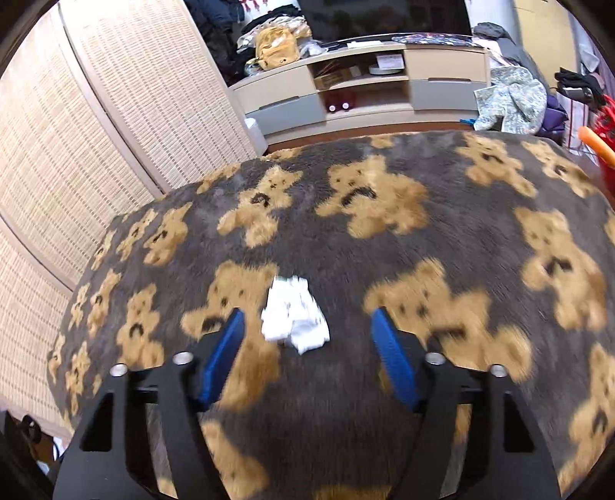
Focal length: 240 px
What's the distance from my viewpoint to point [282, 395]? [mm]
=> Its depth is about 139 millimetres.
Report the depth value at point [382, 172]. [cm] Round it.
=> I'd estimate 24 centimetres.
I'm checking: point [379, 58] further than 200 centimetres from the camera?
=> no
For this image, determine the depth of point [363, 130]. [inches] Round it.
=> Its depth is about 47 inches.
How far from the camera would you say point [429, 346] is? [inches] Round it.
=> Somewhere near 5 inches.
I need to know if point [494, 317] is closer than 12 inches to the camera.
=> yes
